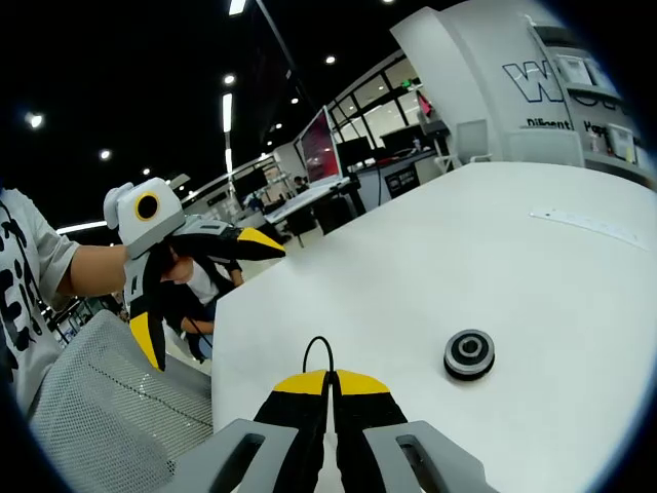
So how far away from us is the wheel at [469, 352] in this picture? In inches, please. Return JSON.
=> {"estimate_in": 5.1}
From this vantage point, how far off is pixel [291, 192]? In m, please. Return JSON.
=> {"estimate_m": 4.429}
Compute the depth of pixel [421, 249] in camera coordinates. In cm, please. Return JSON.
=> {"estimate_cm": 32.9}
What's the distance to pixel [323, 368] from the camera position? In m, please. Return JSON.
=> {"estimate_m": 0.201}
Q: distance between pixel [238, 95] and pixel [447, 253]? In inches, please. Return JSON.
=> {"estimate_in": 139.4}
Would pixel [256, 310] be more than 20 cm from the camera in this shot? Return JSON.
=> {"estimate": true}
